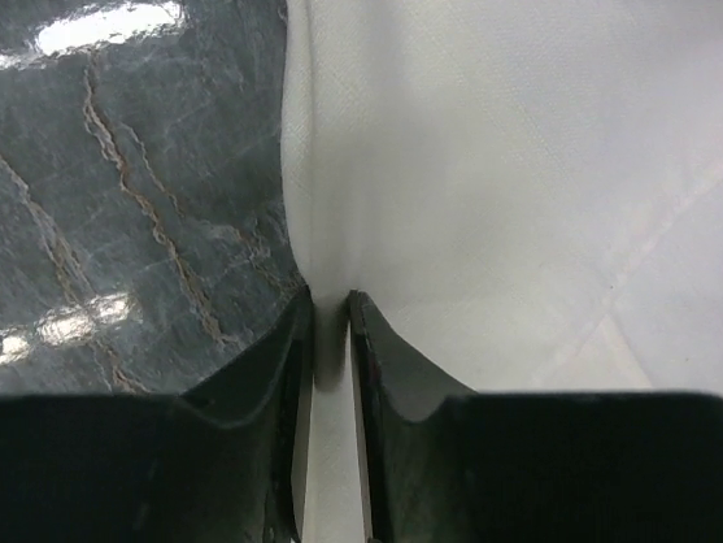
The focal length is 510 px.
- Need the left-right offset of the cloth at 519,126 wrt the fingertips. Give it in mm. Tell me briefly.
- 59 millimetres right, approximately.
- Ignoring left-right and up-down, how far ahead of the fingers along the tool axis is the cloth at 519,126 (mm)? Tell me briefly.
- 47 millimetres along the approach axis.
